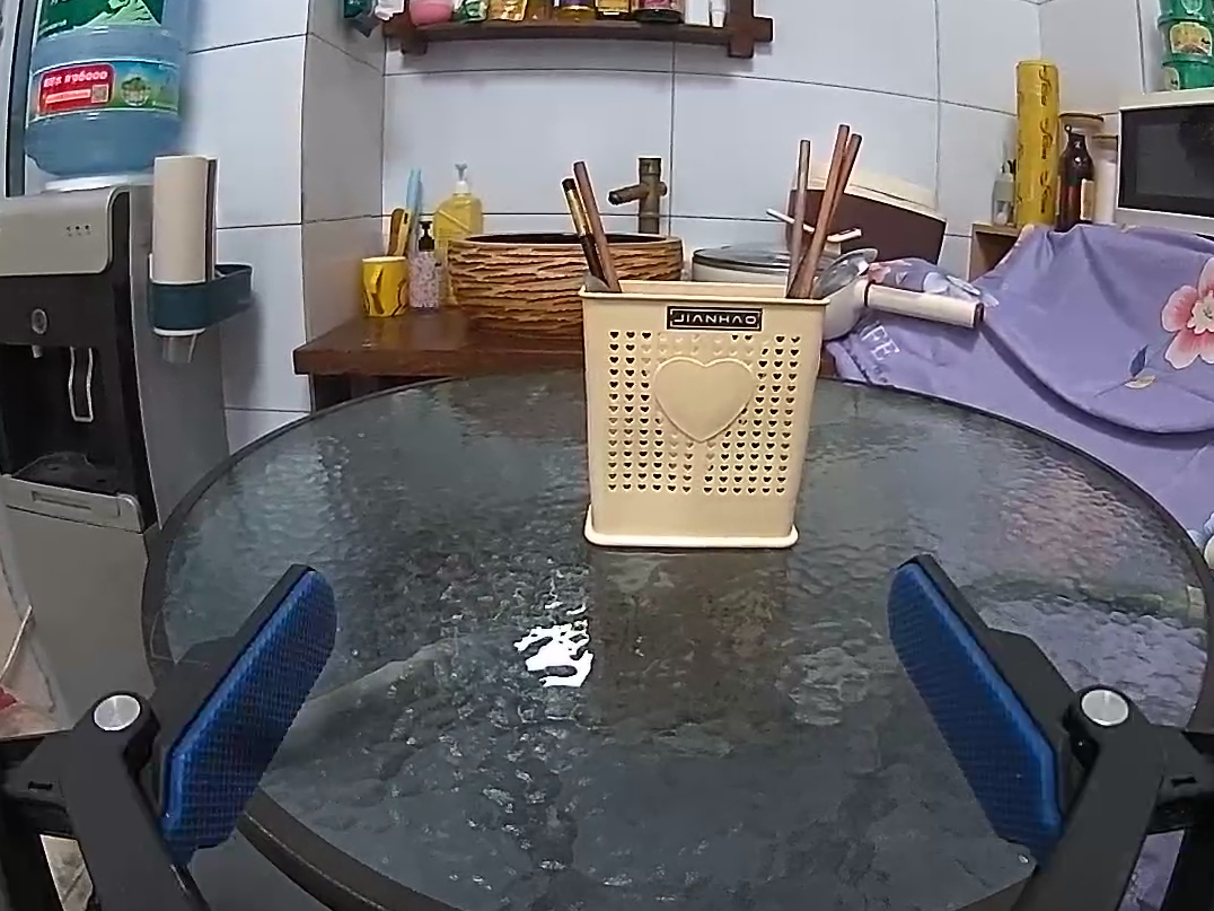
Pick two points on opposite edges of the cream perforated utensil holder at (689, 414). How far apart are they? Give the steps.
Actual size ≈ 12.9 cm
Edges: (588, 413), (809, 416)
Apparent size = √((809 − 588)² + (416 − 413)²) = 221 px
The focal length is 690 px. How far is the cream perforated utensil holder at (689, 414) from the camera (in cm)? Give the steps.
Depth = focal length × actual size ÷ apparent size = 690 × 12.9 ÷ 221 = 40.3 cm
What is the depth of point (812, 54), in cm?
130.9
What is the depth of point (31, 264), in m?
0.674
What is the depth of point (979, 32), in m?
1.292
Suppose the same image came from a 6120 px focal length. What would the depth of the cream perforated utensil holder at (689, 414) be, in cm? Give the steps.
Depth = focal length × actual size ÷ apparent size = 6120 × 12.9 ÷ 221 = 357.2 cm
